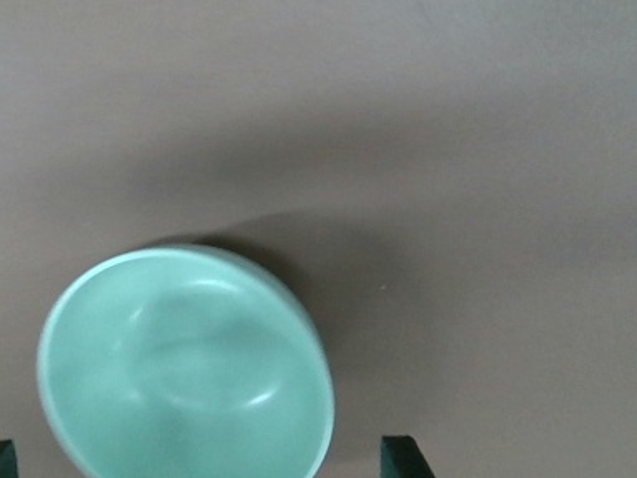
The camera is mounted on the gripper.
Range to the green bowl seen at (x=187, y=382) (cm)? Just the number.
32.5

Range to the spot at pixel (x=298, y=330) (cm)? Just the number.
27.0

Range to the spot at pixel (x=4, y=187) (cm)? Just the number.
31.6

